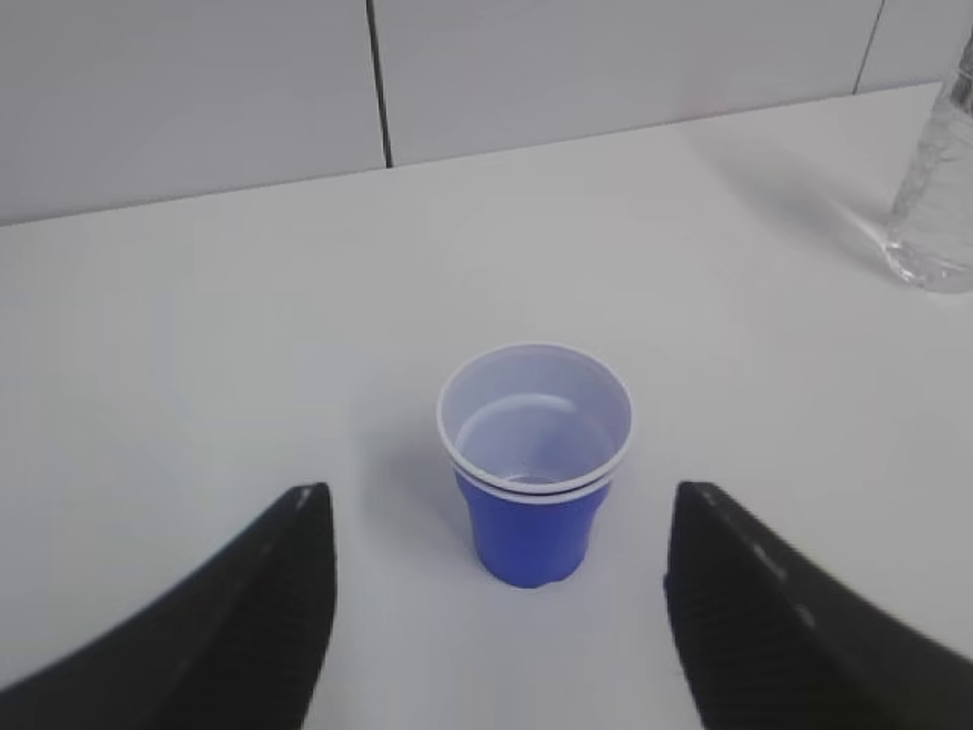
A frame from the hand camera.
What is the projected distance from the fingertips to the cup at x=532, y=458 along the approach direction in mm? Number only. 166
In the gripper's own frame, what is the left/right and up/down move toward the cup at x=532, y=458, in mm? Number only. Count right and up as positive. +15, -82
